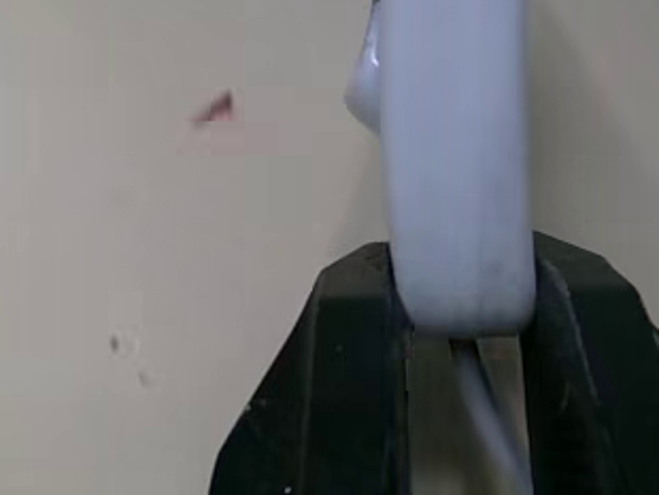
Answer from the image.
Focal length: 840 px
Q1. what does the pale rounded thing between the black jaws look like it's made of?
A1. It looks like smooth plastic.

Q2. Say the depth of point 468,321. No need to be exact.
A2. ~3 inches.

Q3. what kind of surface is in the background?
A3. a plain, pale surface with a few marks

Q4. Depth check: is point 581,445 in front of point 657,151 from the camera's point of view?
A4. Yes.

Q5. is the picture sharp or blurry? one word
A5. Blurry

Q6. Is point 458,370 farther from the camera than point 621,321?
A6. Yes.

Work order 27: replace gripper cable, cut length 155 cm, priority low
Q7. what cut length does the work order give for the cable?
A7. 155 cm

